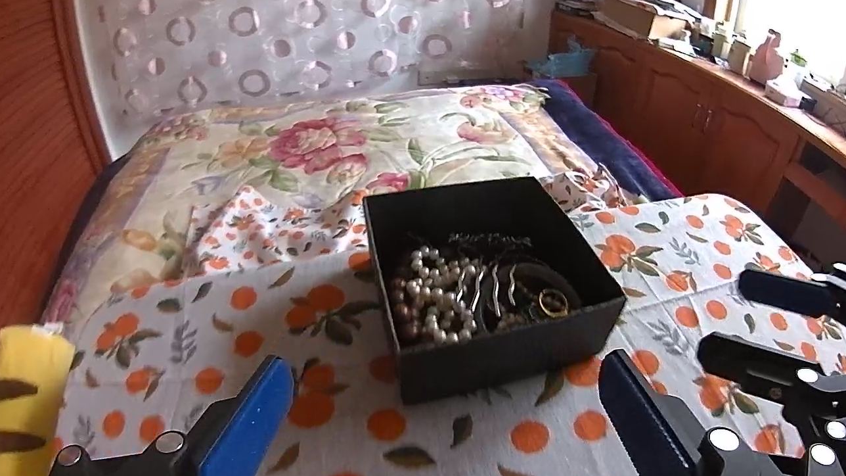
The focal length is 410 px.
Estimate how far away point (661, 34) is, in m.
1.377
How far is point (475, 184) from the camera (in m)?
0.282
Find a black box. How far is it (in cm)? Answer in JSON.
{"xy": [511, 206], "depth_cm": 29.5}
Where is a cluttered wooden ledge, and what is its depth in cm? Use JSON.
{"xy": [762, 143], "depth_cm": 100.4}
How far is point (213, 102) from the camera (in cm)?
169.1
